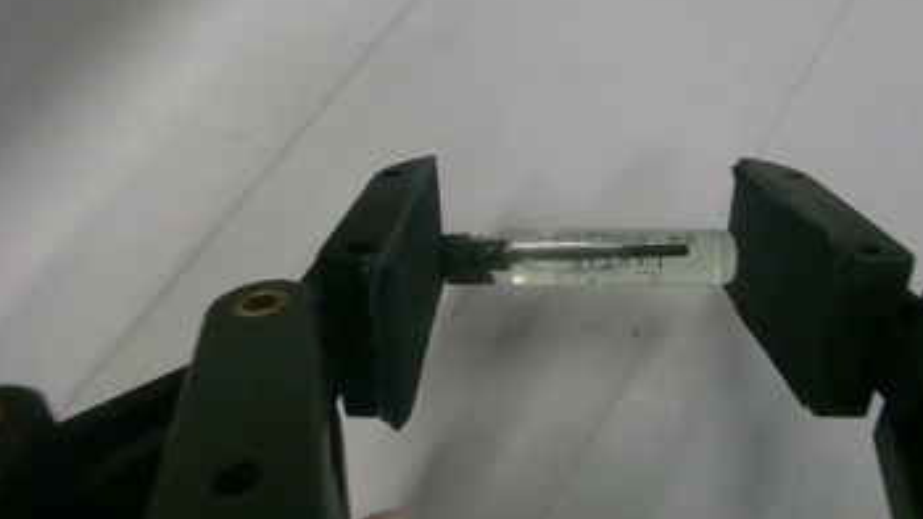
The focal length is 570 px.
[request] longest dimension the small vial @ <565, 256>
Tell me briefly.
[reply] Roughly 0.04 metres at its longest.
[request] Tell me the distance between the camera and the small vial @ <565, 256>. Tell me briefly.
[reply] 0.09 metres from the camera.
